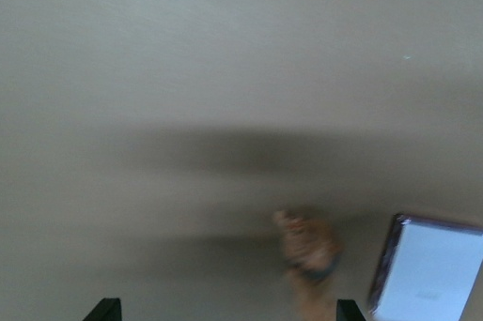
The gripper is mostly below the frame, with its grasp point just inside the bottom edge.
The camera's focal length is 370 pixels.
In this wrist-cam shot, is the lion statue at pixel (308, 261) on the left or the right side of the fingers?
a) left
b) right
-> b
what's the forward distance to the lion statue at pixel (308, 261) from the fingertips along the approach axis
a) 0.049 metres
b) 0.233 metres
c) 0.138 metres
d) 0.082 metres
-> a
